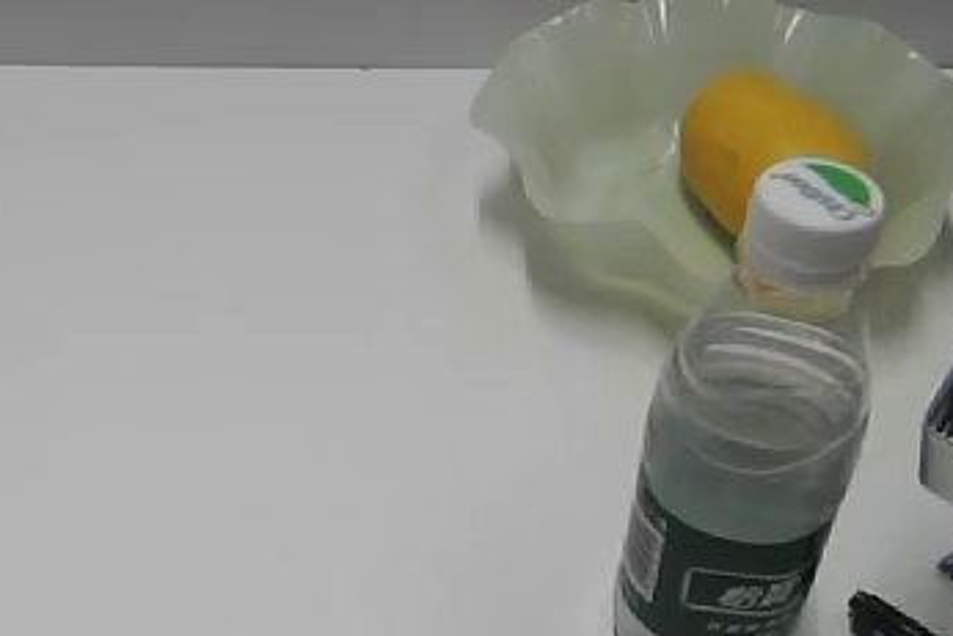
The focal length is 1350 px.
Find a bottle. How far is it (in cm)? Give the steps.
Pixel: (761, 395)
Opposite edges: (657, 393), (856, 459)
Span in the image = sqrt((856 - 657)**2 + (459 - 393)**2) = 210 px
Real span ~ 5.3 cm
Distance = focal length * real span / span in the image = 1350 * 5.3 / 210 = 34.1 cm
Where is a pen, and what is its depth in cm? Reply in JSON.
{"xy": [882, 626], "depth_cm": 43.0}
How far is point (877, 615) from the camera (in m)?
0.433
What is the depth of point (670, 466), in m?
0.360
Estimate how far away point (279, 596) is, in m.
0.443
